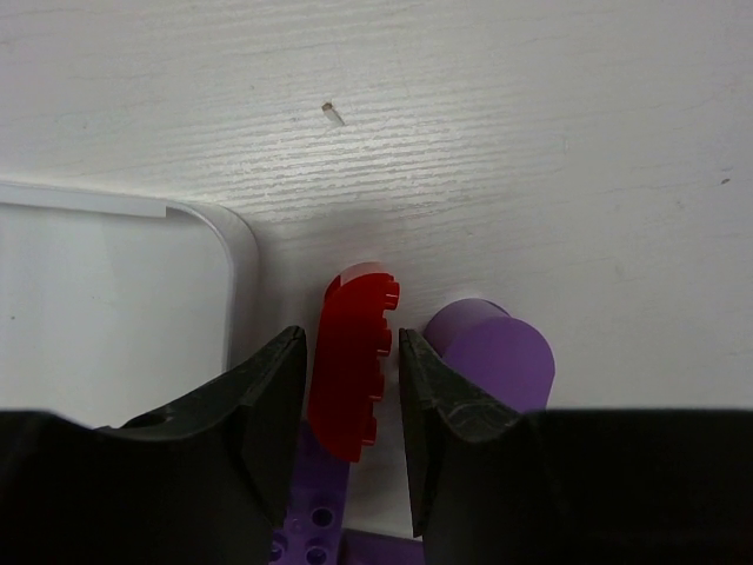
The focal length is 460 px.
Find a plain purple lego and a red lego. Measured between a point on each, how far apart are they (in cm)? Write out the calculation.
Plain purple lego: at (492, 347), depth ≈ 14.6 cm
Red lego: at (354, 338), depth ≈ 14.4 cm
Offset across the image ≈ 4.4 cm
Depth offset = 14.6 - 14.4 = 0.2 cm
Distance = sqrt(offset across the image^2 + depth offset^2) = sqrt(4.4^2 + 0.2^2) = 4.4 cm
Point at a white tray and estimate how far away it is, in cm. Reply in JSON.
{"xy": [126, 291], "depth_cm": 16.6}
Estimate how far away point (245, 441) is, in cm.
8.1
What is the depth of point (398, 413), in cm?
18.2
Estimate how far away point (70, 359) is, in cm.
16.9
